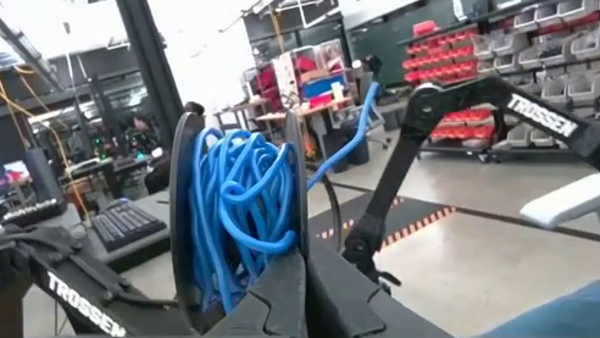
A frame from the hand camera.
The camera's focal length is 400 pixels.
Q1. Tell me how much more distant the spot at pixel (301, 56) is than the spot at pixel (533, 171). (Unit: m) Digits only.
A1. 2.26

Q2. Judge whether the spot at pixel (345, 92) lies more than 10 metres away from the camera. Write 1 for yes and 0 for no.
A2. 0

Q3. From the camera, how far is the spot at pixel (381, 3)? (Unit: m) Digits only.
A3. 5.54

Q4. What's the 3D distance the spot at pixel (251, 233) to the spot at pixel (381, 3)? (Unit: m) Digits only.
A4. 5.98

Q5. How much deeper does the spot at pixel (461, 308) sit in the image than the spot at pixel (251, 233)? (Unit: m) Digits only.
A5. 1.74

